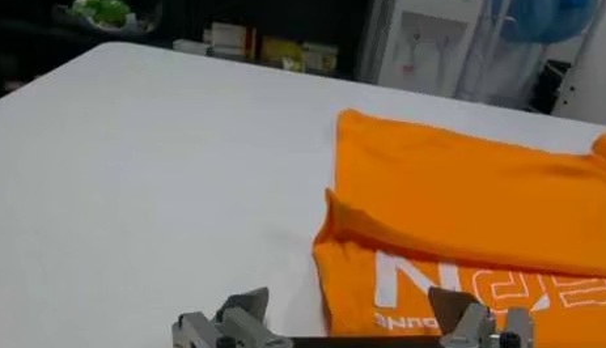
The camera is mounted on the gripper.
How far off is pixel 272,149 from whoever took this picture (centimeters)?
The depth is 40.6 cm.
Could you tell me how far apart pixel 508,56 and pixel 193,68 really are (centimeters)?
Around 167.6 cm.
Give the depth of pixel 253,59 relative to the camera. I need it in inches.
It's about 70.5 in away.
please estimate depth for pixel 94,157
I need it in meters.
The camera is 0.353 m from pixel 94,157.
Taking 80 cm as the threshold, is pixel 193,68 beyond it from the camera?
no
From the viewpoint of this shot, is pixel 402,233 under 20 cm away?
no
